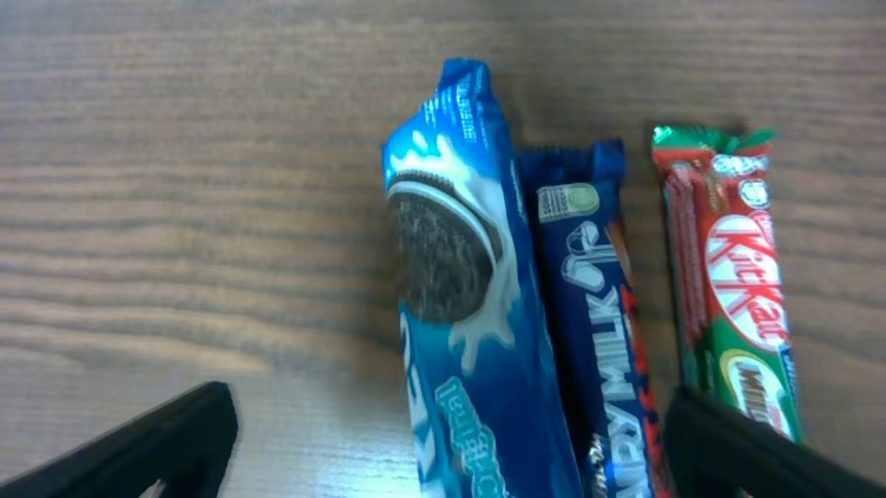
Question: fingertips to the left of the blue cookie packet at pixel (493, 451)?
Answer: yes

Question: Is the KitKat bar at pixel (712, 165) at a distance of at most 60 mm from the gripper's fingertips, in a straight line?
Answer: no

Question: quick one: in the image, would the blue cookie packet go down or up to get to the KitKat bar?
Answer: up

